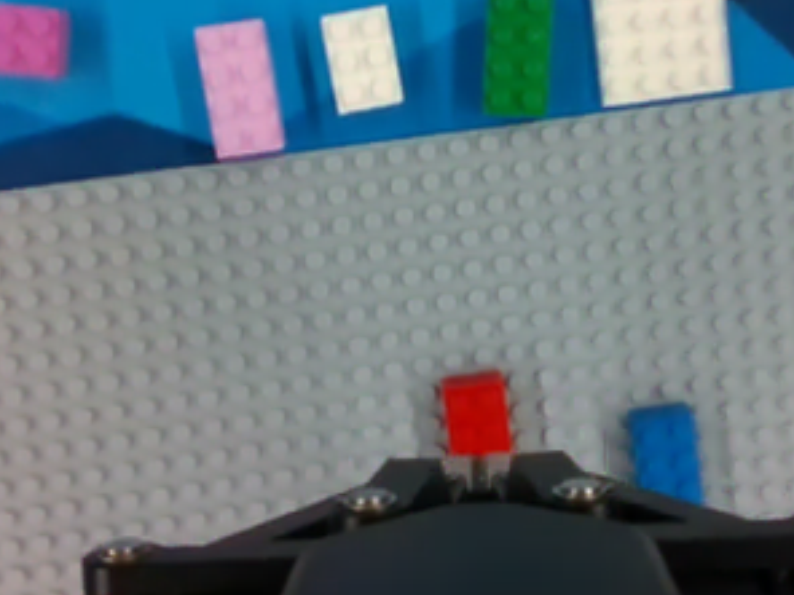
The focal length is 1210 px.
Q: Swinging the camera to the left, is the small blue Lego block at pixel [658, 424] lost from view earlier or later than the middle of the current shot?
A: Earlier.
Q: A curtain drawn sideways across the camera's view hides the red block at pixel [473, 395] sooner than the small blue Lego block at pixel [658, 424]. Was it drawn from the right or left?
A: Left.
Q: If the arm swaps the places of the longer pink brick at pixel [237, 62] and the red block at pixel [473, 395], which way does the longer pink brick at pixel [237, 62] travel in the image, left or right?
A: Right.
Q: If the photo were a map with north at the top, would the small blue Lego block at pixel [658, 424] be north of the longer pink brick at pixel [237, 62]?
A: No.
